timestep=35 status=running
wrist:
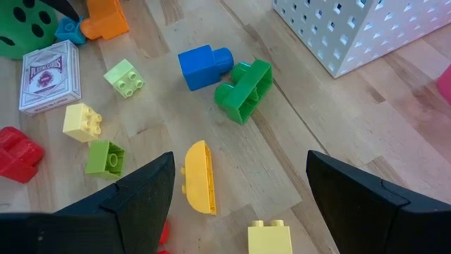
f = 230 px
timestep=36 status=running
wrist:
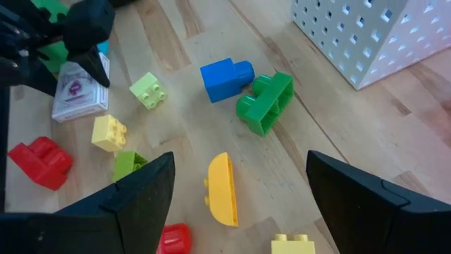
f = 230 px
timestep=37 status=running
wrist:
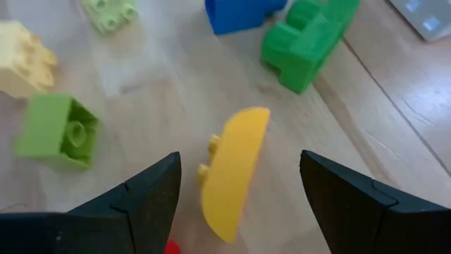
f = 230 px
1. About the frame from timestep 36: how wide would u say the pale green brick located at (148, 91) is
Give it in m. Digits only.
0.032
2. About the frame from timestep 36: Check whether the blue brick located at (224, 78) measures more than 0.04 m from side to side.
yes
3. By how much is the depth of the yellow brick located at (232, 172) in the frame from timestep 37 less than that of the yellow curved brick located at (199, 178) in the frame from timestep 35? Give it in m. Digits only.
0.094
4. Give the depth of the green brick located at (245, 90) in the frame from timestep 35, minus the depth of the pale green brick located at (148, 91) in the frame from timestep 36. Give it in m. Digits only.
-0.043
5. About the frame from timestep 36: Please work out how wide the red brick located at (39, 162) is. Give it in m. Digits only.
0.061
